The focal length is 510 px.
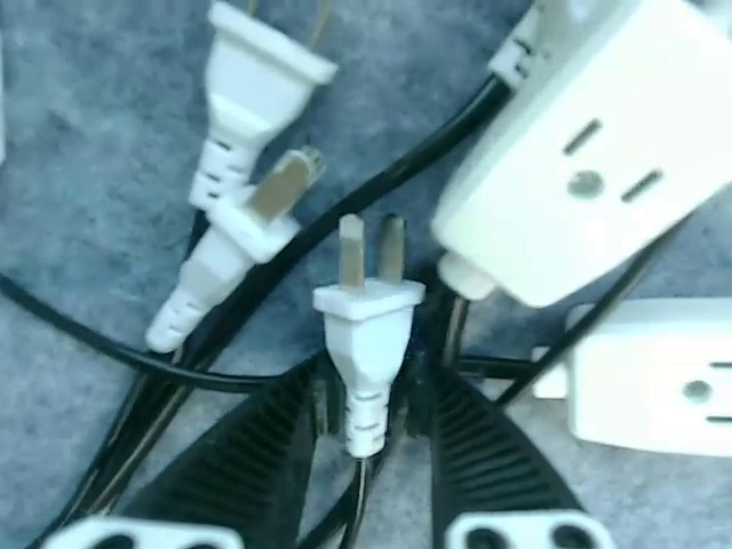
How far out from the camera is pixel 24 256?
101 millimetres

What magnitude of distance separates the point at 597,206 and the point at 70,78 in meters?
0.09

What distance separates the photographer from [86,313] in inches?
4.12

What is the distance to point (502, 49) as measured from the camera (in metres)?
0.08

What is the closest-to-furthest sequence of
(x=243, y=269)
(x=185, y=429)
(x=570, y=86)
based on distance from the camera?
(x=570, y=86) → (x=243, y=269) → (x=185, y=429)

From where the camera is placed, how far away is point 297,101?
0.266 feet

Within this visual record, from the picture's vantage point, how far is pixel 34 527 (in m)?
0.12

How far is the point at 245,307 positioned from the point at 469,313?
0.04 meters

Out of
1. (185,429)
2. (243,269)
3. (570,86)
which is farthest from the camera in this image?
(185,429)

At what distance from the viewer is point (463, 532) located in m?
0.07

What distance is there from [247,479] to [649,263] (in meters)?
0.08

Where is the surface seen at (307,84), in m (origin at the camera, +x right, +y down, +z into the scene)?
(-0.011, -0.030, 0.080)

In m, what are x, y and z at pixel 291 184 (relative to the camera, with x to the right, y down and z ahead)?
(-0.013, -0.014, 0.078)

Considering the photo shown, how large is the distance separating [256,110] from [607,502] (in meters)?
0.12

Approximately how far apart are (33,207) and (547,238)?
0.09m

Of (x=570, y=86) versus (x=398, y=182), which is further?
(x=398, y=182)

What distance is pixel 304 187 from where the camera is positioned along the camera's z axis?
79 millimetres

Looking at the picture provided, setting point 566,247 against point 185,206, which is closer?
point 566,247

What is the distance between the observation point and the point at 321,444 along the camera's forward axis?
0.12 m

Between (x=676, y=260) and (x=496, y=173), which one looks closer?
(x=496, y=173)

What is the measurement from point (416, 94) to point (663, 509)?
111 mm

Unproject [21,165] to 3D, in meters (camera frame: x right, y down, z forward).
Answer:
(-0.065, -0.020, 0.095)

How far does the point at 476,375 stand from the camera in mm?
109
